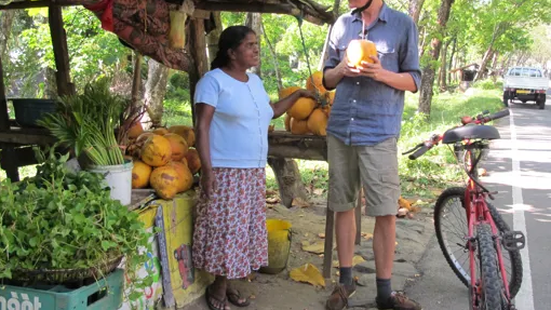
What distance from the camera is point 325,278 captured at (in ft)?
14.6

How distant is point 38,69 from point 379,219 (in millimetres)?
11654

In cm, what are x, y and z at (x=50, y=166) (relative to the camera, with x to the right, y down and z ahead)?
(-107, 5, 276)

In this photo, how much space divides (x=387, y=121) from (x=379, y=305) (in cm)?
126

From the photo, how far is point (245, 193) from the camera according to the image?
3.76 metres

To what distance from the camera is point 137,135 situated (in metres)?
4.25

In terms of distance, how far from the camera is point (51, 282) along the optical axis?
7.58 feet

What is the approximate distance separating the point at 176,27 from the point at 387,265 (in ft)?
7.76

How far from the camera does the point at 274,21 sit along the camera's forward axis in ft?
51.5

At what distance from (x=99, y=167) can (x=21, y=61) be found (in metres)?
11.6

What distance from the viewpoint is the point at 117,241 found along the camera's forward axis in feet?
7.89

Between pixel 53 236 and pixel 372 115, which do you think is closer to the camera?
pixel 53 236

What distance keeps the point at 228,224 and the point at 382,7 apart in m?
1.78

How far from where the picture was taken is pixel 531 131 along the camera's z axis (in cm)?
1512

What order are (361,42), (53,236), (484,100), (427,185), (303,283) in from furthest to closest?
(484,100) > (427,185) > (303,283) > (361,42) > (53,236)

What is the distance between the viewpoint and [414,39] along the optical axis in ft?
12.0

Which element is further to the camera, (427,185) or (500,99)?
(500,99)

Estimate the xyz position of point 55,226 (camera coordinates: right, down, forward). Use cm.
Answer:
(-86, 28, 228)

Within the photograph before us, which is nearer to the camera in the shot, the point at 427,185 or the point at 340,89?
the point at 340,89

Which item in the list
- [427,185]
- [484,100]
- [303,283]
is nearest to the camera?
[303,283]

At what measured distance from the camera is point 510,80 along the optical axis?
2511 centimetres

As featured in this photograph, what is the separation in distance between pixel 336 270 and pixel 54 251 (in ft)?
9.43

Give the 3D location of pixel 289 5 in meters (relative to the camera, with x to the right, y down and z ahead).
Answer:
(0.11, -1.24, 4.64)
